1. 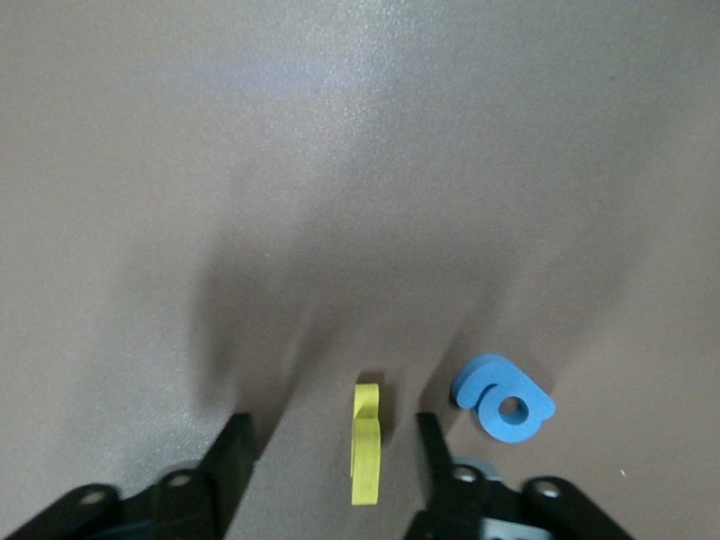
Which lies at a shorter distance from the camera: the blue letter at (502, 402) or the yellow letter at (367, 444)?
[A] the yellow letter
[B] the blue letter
A
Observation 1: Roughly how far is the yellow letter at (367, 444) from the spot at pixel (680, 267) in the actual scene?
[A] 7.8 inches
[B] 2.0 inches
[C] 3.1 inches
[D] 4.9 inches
D
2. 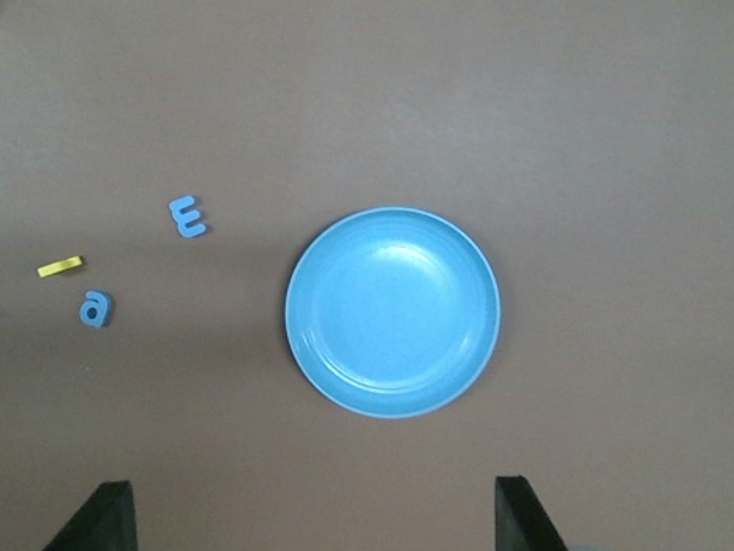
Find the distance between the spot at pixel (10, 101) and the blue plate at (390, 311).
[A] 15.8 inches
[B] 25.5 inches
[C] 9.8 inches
A
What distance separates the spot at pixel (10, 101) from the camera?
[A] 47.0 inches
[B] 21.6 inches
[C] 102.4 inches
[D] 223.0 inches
B
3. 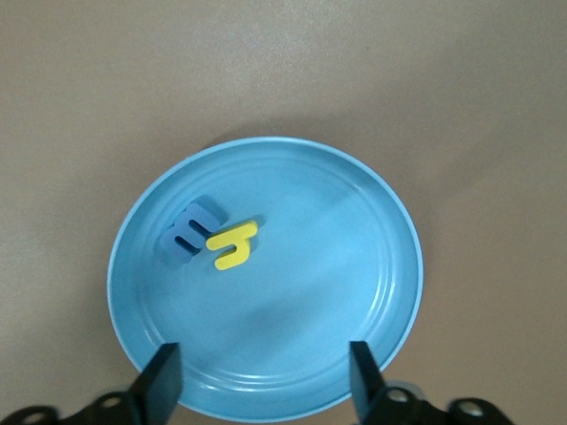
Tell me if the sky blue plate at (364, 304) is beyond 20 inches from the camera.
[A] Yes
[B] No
B
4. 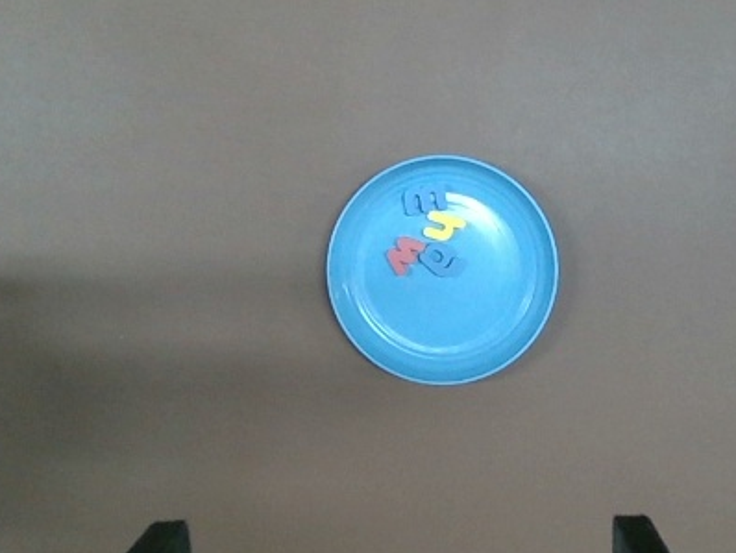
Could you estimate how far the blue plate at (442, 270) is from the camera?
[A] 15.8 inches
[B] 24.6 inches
B
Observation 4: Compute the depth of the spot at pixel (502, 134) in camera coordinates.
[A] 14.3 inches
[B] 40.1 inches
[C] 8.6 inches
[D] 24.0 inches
D
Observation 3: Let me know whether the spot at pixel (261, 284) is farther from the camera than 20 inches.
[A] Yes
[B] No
B
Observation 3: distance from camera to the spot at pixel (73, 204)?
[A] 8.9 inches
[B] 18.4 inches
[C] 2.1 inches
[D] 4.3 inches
A
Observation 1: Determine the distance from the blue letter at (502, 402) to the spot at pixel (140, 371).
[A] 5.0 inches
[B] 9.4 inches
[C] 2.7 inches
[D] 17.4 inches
A
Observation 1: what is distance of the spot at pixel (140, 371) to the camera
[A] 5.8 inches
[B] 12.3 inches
A
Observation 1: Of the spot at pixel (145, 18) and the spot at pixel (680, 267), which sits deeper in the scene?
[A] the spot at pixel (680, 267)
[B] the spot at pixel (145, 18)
A
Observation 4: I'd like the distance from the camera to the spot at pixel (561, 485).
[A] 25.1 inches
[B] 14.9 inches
A
